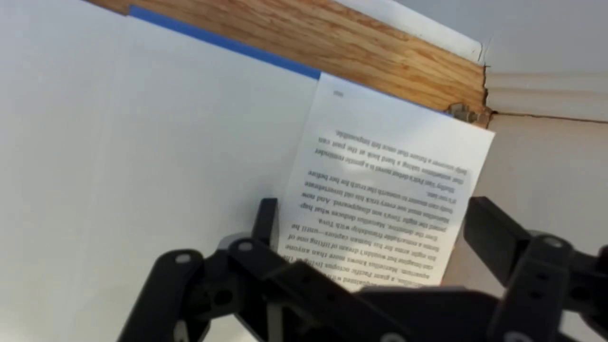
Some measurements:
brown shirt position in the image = not in view
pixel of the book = column 386, row 184
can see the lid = no
